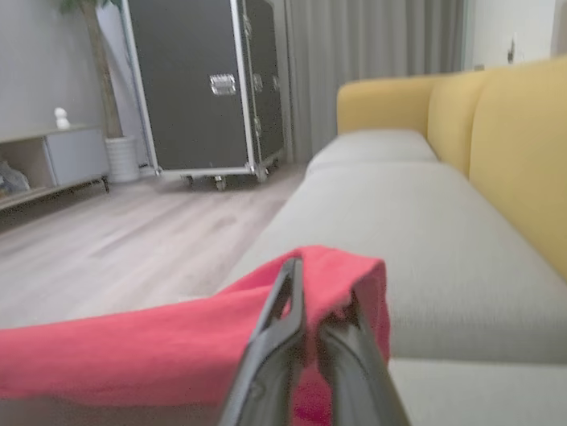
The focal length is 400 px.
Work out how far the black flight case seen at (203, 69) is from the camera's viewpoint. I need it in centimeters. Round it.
Approx. 251 centimeters
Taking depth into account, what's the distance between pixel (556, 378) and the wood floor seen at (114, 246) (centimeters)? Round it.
Approx. 183 centimeters
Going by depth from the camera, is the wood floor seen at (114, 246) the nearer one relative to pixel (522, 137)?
No
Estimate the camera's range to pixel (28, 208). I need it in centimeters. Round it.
Approx. 272 centimeters
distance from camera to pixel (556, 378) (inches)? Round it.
Approx. 14 inches
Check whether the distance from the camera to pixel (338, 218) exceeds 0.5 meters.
Yes
